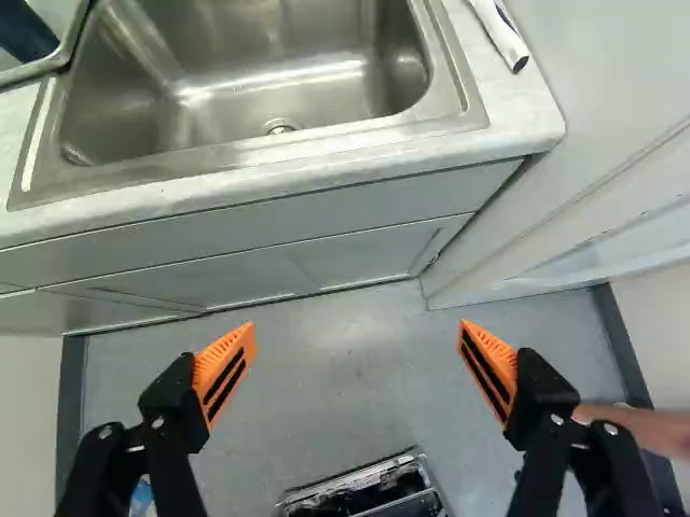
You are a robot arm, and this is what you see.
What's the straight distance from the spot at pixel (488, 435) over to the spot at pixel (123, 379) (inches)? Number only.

60.1

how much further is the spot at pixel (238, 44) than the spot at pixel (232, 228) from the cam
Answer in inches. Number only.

5.6

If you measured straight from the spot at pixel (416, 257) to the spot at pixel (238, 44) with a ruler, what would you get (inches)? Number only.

26.8

